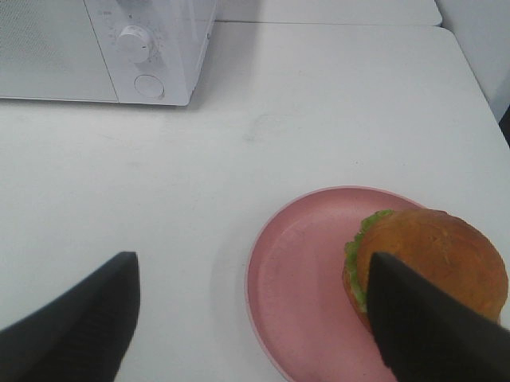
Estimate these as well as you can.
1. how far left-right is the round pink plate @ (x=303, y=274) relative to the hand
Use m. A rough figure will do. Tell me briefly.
0.05 meters right or so.
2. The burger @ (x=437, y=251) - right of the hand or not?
Yes.
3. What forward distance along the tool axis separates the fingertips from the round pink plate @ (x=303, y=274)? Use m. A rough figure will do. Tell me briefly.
Around 0.21 meters to go.
